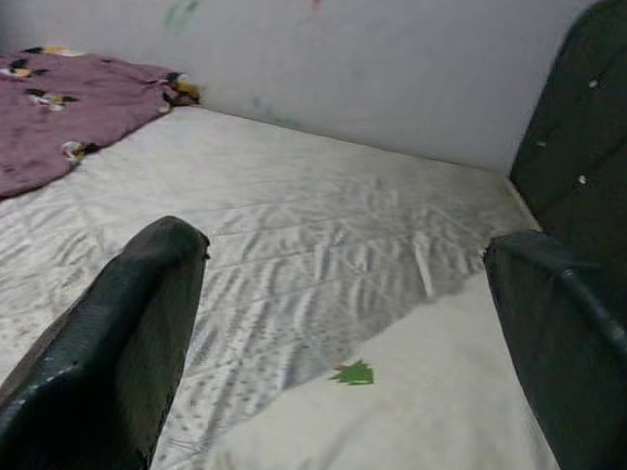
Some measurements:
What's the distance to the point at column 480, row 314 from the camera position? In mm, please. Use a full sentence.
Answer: From where the picture was taken, the point at column 480, row 314 is about 505 millimeters away.
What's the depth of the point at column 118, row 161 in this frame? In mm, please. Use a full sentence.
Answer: The distance between the lens and the point at column 118, row 161 is 1039 millimeters.
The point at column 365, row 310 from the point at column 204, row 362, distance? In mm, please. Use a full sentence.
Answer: The straight-line distance between the point at column 365, row 310 and the point at column 204, row 362 is 279 millimeters.
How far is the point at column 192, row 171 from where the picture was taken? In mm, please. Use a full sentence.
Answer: The distance between the camera and the point at column 192, row 171 comes out to 1062 millimeters.
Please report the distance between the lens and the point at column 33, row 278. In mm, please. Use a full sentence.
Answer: The image puts the point at column 33, row 278 at a depth of 662 millimeters.
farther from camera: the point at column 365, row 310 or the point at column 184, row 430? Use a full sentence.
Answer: Of the point at column 365, row 310 and the point at column 184, row 430, the camera is farther from the point at column 365, row 310.
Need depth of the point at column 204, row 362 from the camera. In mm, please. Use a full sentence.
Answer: The distance between the camera and the point at column 204, row 362 comes out to 585 millimeters.
